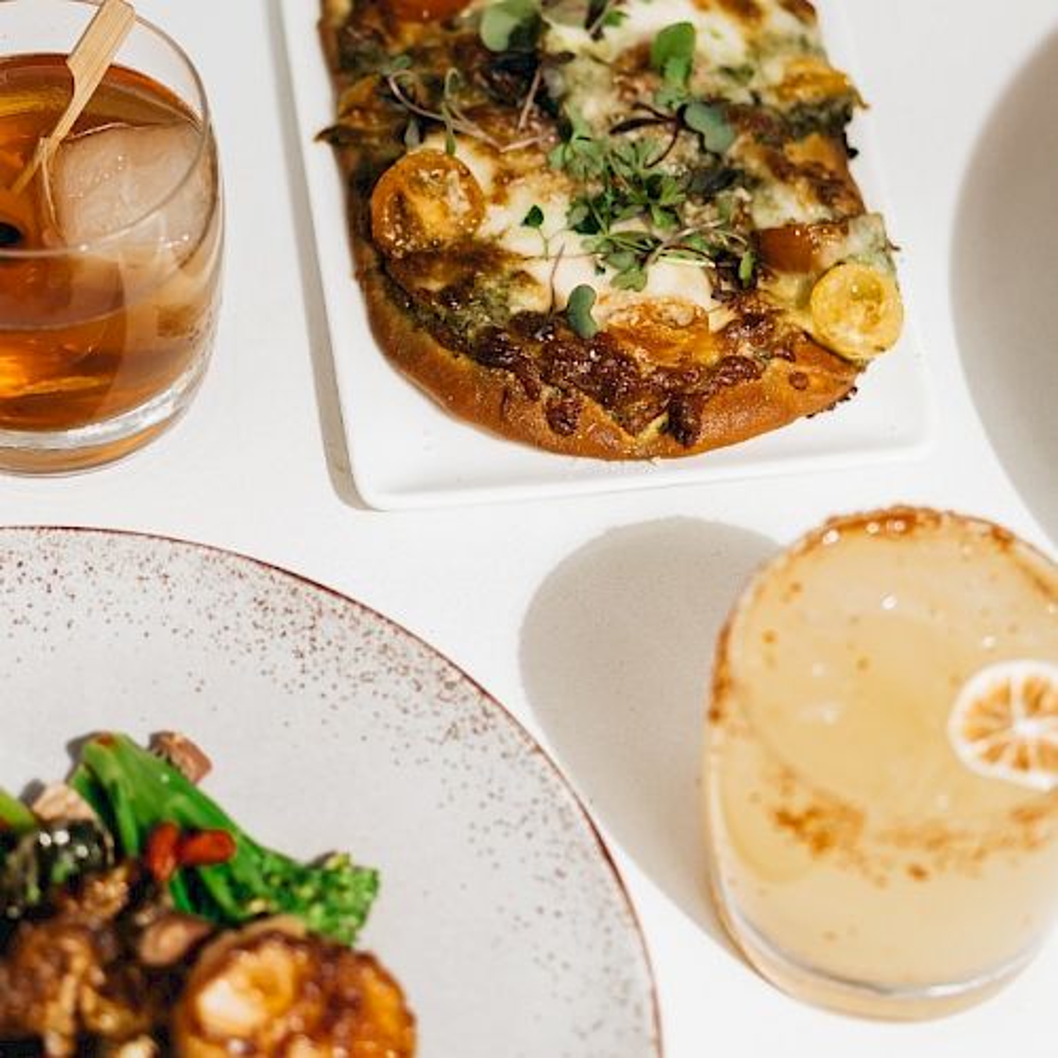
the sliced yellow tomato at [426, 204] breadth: 30 millimetres.
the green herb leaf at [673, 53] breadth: 12 millimetres.
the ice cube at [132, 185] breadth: 39 millimetres.
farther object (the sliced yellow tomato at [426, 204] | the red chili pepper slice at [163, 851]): The sliced yellow tomato.
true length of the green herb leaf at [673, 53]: 18 millimetres.
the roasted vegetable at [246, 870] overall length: 74 millimetres.
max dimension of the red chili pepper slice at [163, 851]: 13 millimetres.
